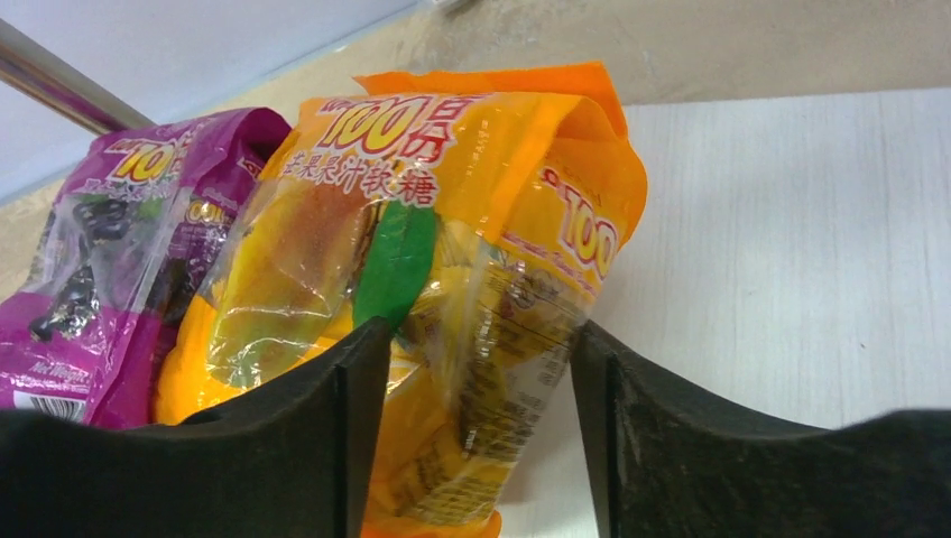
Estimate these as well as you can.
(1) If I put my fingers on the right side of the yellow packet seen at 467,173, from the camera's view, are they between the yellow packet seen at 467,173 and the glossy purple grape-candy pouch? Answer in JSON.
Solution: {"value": "no"}
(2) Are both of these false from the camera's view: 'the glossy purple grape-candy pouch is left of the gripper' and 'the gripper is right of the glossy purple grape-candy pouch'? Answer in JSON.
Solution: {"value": "no"}
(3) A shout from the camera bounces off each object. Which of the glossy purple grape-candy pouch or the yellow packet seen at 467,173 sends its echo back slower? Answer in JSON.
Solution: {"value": "the glossy purple grape-candy pouch"}
